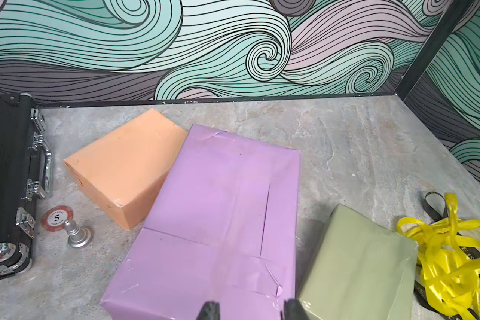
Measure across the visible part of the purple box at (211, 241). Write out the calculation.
Actual size ≈ 16.3 cm
Edge pixels: (142, 223), (295, 263)
Apparent size = √((295 - 142)² + (263 - 223)²) = 158 px
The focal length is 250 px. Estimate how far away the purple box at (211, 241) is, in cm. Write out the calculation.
Depth = focal length × actual size / apparent size = 250 × 16.3 / 158 = 25.8 cm
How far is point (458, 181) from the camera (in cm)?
59.5
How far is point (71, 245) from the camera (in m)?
0.352
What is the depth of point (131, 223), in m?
0.378
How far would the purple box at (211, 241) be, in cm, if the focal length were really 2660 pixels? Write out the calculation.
Depth = focal length × actual size / apparent size = 2660 × 16.3 / 158 = 274.4 cm
